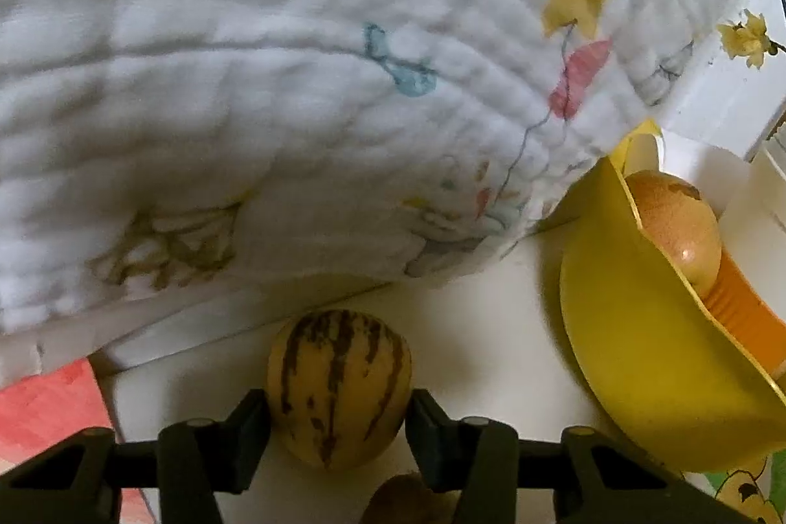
nearer item, the round yellow fruit at (676, 218) vs the striped tan fruit at (338, 367)	striped tan fruit
object width the striped tan fruit at (338, 367) (mm)	43
